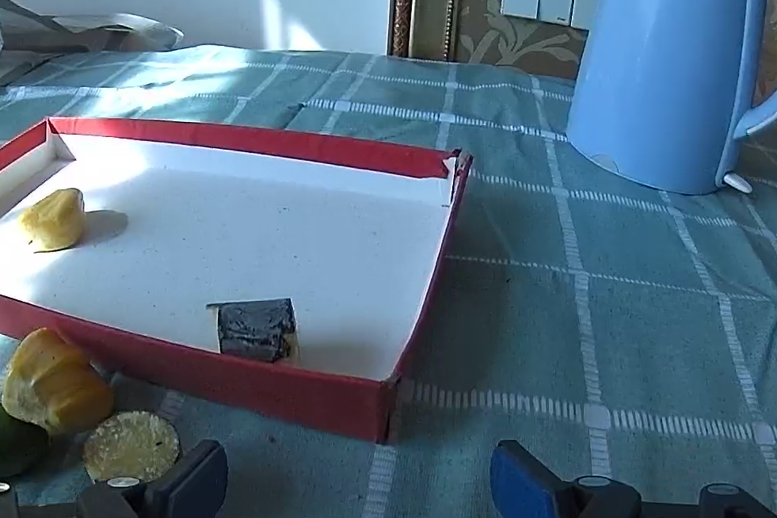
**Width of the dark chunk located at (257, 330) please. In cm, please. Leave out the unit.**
3.0

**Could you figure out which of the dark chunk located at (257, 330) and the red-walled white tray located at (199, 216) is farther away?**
red-walled white tray

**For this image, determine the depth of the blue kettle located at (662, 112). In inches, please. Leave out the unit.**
15.4

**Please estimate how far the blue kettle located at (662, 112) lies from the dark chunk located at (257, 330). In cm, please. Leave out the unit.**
35.4

